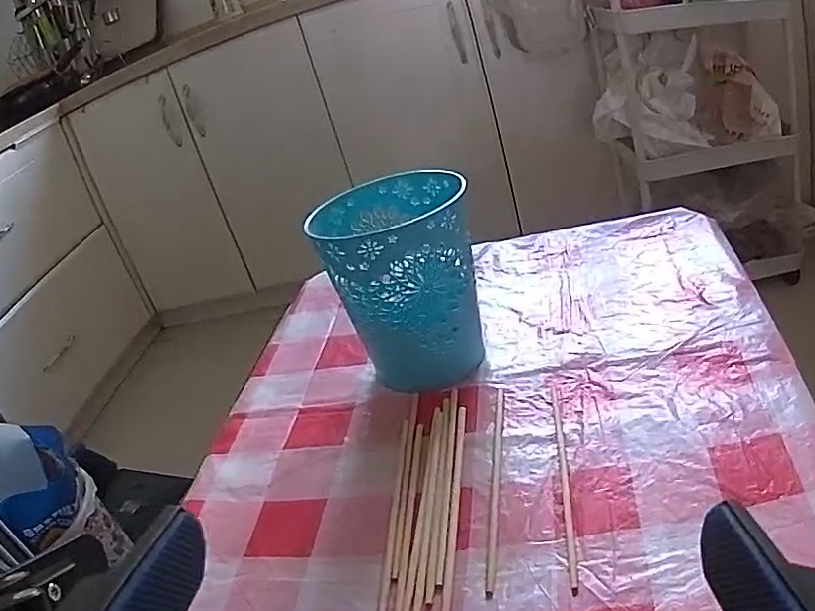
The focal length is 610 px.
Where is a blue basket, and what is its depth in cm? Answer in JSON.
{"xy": [391, 243], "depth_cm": 43.6}
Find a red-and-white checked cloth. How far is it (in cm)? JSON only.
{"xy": [667, 364], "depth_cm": 47.1}
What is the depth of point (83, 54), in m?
1.556
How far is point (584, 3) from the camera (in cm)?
101.3
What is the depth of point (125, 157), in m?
1.473
